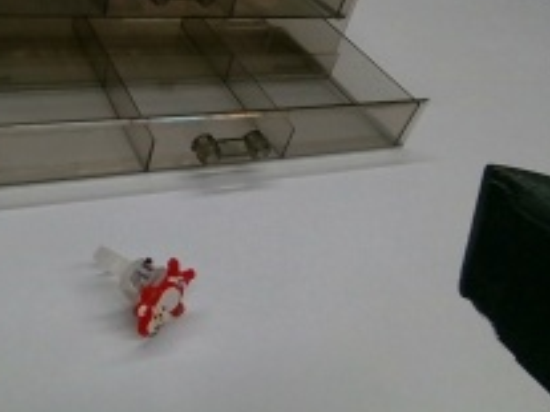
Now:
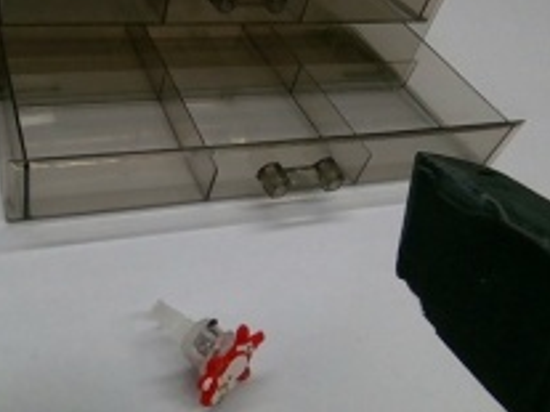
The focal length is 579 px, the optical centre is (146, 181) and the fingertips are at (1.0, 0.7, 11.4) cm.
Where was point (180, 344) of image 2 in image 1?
[119, 283]
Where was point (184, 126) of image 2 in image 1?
[126, 108]
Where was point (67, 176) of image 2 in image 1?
[17, 146]
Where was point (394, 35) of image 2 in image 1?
[316, 30]
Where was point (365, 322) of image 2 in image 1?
[289, 269]
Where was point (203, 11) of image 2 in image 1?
[141, 6]
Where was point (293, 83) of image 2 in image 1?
[227, 73]
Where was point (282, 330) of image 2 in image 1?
[214, 276]
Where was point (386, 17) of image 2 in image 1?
[308, 13]
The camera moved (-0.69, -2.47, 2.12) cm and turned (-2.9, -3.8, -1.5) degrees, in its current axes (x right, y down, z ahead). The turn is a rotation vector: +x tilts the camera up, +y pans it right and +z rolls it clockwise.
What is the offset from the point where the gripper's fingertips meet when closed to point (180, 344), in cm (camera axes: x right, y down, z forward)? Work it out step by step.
In image 1: (119, 283)
Lens distortion: small
Corrected for the turn = (119, 283) rotated by (2.9, 3.8, 1.5) degrees = (155, 253)
Shift in y = 253 − 344 = -91 px
Pixels from centre = 253 − 181 = 72 px
Depth = (focal length × move down − pixels from centre × move ahead) ÷ shift = (579 × (-2.47) − 72 × 2.12) ÷ (-91) = (-1430.13 − 152.64) ÷ (-91) = -1582.77 ÷ (-91) = 17.4 cm
Right of the camera = (x − centre x) × depth ÷ focal length = (180 − 146) × 17.4 ÷ 579 = 1.0 cm
Down from the camera = (y − centre y) × depth ÷ focal length = (344 − 181) × 17.4 ÷ 579 = 4.9 cm
From the fingertips = (right, down, depth) − fingertips = (1.0, 4.9, 17.4) − (1.0, 0.7, 11.4) = (0.0, 4.2, 6.0) cm
If I closed now, would that point be between the fingertips? no
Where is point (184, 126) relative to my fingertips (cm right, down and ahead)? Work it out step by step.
In image 1: (126, 108)
Lens distortion: small
Corrected for the turn = (126, 108) rotated by (2.9, 3.8, 1.5) degrees = (167, 78)
Shift in y = 78 − 126 = -48 px
Pixels from centre = 78 − 181 = -103 px
Depth = (focal length × move down − pixels from centre × move ahead) ÷ shift = (579 × (-2.47) − (-103) × 2.12) ÷ (-48) = (-1430.13 − (-218.36)) ÷ (-48) = -1211.77 ÷ (-48) = 25.2 cm
Right of the camera = (x − centre x) × depth ÷ focal length = (184 − 146) × 25.2 ÷ 579 = 1.7 cm
Down from the camera = (y − centre y) × depth ÷ focal length = (126 − 181) × 25.2 ÷ 579 = -2.4 cm
From the fingertips = (right, down, depth) − fingertips = (1.7, -2.4, 25.2) − (1.0, 0.7, 11.4) = (0.7, -3.1, 13.8) cm
If I closed now, would that point be between the fingertips? no
